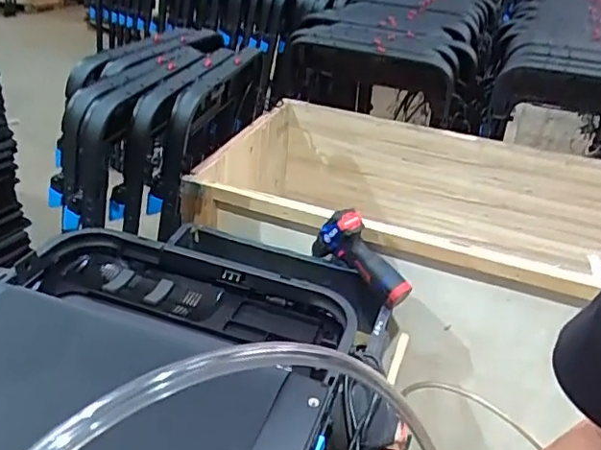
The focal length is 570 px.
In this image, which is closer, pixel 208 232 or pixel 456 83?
pixel 208 232

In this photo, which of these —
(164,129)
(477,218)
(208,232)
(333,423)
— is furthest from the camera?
(477,218)

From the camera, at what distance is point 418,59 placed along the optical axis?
1743 mm

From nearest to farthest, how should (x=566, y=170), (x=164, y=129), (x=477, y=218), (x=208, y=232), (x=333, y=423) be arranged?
(x=333, y=423)
(x=164, y=129)
(x=208, y=232)
(x=566, y=170)
(x=477, y=218)

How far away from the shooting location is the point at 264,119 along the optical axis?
161.3 centimetres

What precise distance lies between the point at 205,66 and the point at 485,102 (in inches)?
36.77

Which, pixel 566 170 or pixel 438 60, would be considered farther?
pixel 438 60

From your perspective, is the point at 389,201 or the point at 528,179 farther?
the point at 389,201

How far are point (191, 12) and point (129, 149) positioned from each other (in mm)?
1357

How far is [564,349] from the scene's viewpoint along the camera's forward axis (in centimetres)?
38.2

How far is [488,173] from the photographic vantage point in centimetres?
171.1

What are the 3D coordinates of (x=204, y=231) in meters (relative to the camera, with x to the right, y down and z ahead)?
(-0.204, 0.014, 1.204)

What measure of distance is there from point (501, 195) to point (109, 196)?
3.829ft

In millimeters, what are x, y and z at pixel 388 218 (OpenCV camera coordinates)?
(287, -22, 1855)

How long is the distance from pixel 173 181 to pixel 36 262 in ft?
1.195

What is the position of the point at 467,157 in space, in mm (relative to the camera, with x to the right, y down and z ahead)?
(506, -204, 1725)

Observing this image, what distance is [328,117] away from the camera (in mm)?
1807

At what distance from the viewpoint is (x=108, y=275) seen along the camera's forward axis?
2.870ft

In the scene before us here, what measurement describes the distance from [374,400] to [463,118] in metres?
1.212

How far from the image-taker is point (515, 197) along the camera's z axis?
171.3cm

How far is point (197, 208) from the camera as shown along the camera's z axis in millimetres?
1271

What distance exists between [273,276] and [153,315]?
0.581 ft

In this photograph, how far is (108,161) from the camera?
1064 mm
